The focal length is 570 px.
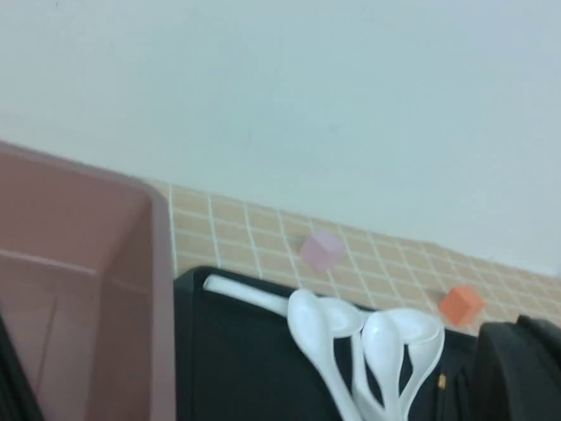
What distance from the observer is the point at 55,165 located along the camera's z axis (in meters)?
0.452

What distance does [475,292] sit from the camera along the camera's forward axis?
2.727ft

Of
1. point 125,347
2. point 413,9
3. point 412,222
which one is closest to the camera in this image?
point 125,347

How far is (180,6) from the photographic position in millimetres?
603

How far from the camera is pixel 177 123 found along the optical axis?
0.671 meters

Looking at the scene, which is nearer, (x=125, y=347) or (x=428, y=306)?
(x=125, y=347)

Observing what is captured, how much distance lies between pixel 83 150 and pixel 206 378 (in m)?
0.334

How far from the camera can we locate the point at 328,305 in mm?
579

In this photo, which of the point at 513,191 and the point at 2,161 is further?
the point at 513,191

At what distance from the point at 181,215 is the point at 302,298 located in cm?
18.4

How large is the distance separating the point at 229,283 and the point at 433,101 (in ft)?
1.202

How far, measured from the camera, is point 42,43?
0.595 m

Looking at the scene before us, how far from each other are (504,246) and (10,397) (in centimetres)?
75.8

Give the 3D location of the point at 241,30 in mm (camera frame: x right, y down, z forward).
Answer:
(-42, -196, 629)

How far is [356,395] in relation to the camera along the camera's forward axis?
19.87 inches

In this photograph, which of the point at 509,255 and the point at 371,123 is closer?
the point at 371,123

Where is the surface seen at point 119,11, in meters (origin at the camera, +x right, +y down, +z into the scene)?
(-0.164, -0.203, 0.594)

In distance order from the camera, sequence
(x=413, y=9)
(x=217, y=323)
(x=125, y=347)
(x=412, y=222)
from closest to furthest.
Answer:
(x=125, y=347)
(x=217, y=323)
(x=413, y=9)
(x=412, y=222)

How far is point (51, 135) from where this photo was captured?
2.115ft

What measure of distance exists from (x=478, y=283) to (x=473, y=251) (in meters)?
0.061

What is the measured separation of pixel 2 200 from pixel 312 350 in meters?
0.293

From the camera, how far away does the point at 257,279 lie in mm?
586

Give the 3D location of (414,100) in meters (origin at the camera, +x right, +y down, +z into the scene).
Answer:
(0.169, -0.139, 0.722)
